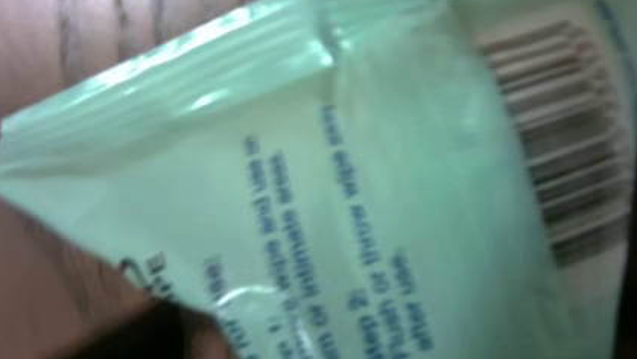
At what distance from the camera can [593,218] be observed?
46 mm

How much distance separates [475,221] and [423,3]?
26 mm

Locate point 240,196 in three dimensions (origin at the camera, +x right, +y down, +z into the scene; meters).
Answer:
(-0.007, 0.002, 0.049)

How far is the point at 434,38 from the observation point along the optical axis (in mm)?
50

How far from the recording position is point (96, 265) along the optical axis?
10.5 centimetres

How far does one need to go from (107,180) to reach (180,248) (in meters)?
0.01

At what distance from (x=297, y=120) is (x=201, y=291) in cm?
1.8

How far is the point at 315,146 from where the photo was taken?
1.88 inches

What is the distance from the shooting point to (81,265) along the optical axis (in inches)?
4.15

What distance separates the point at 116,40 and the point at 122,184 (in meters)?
0.04

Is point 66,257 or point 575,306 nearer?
point 575,306

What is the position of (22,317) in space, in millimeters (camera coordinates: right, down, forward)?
(-61, 28, 114)

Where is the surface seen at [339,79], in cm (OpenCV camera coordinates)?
(0.2, -1.0, 5.1)

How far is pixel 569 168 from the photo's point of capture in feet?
0.15

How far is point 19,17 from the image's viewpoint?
85mm

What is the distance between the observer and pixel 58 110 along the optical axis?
0.206ft

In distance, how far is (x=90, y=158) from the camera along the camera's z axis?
0.189ft

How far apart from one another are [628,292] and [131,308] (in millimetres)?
100

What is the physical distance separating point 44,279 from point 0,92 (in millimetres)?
39

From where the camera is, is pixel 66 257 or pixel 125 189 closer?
pixel 125 189
